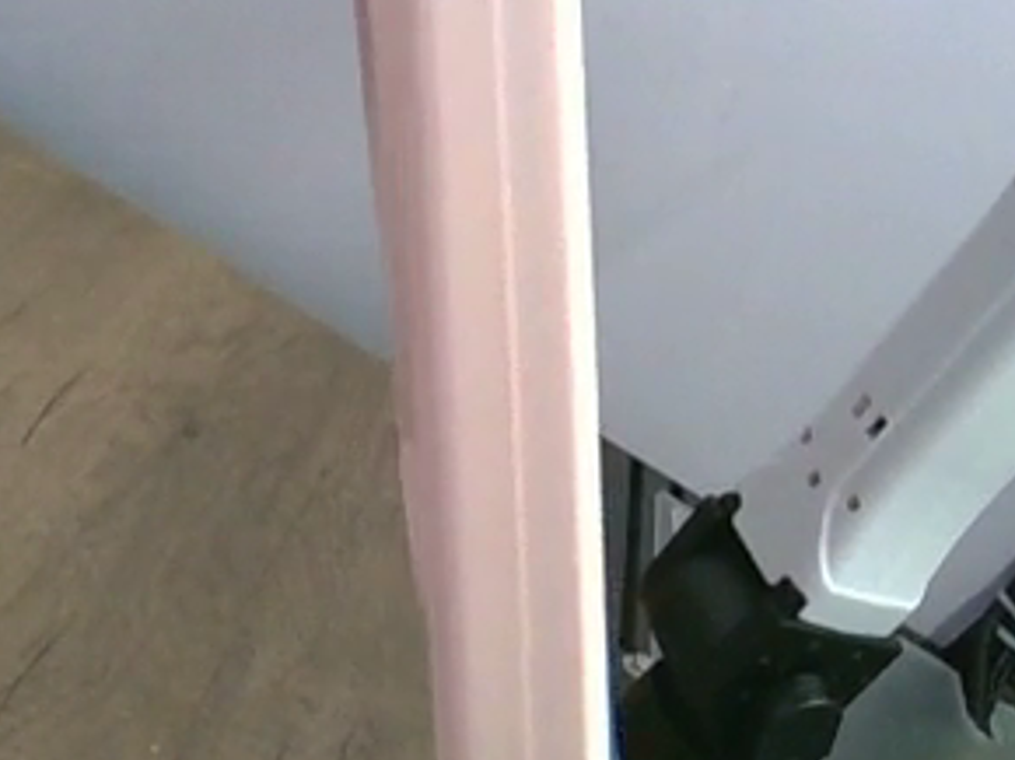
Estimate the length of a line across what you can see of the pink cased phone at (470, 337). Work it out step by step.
True size ~ 1.3 cm
Edge pixels: (396, 343), (591, 329)
Apparent size = sqrt((591 - 396)**2 + (343 - 329)**2) = 196 px
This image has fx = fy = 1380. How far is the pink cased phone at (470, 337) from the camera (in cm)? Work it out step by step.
Distance from the camera = focal length * true size / apparent size = 1380 * 1.3 / 196 = 9.2 cm
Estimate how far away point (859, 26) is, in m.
0.707
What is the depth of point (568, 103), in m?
0.088
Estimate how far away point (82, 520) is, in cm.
55.3
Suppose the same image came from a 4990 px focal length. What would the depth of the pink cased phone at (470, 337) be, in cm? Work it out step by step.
Distance from the camera = focal length * true size / apparent size = 4990 * 1.3 / 196 = 33.1 cm
